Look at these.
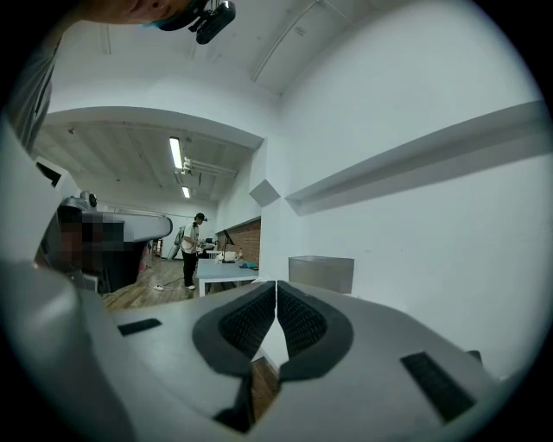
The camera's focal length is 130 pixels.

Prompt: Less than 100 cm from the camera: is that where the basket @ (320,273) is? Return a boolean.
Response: True

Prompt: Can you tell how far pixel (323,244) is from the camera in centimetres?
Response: 88 cm

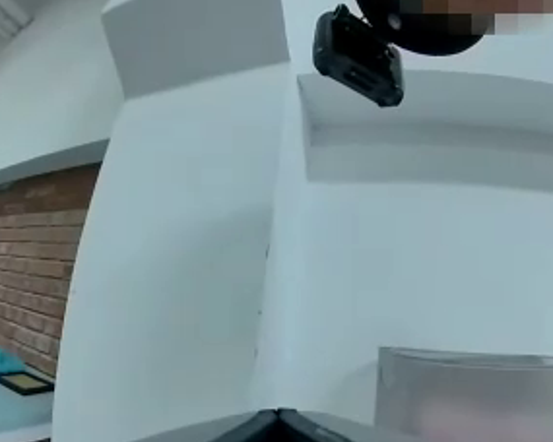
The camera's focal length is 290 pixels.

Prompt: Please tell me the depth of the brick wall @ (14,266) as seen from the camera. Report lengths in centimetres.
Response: 84 cm

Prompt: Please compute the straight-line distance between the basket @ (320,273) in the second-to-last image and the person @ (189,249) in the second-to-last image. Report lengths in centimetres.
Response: 290 cm

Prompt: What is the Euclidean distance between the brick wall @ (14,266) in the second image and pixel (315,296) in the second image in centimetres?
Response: 107 cm

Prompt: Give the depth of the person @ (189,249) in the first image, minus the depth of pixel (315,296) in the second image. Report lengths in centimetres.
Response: 200 cm

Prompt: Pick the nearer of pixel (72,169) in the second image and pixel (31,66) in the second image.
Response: Pixel (72,169) in the second image

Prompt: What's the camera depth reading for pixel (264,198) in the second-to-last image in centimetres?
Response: 126 cm

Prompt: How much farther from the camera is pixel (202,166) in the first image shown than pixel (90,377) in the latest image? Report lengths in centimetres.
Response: 234 cm

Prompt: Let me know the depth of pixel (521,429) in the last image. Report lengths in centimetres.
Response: 19 cm

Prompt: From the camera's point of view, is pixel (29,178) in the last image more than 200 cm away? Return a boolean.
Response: False

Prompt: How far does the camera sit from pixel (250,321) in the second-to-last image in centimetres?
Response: 7 cm

